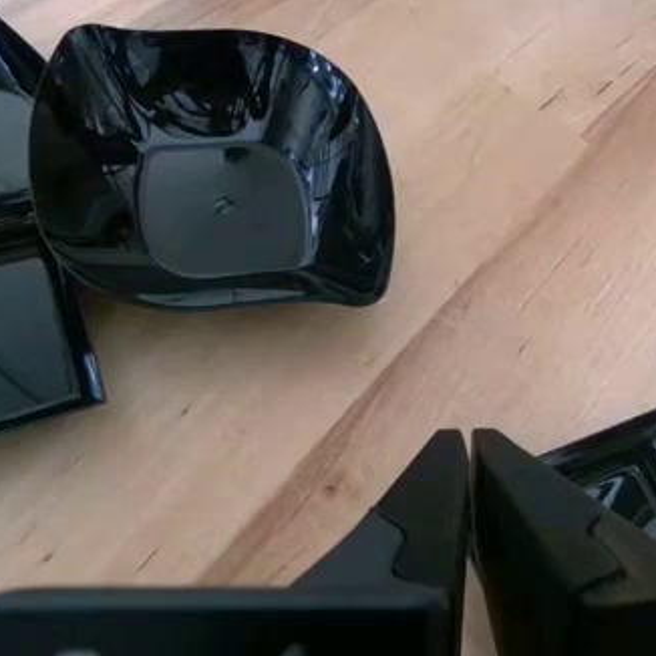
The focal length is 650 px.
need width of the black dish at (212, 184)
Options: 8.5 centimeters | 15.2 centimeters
8.5 centimeters
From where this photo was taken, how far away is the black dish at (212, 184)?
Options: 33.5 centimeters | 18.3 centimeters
18.3 centimeters
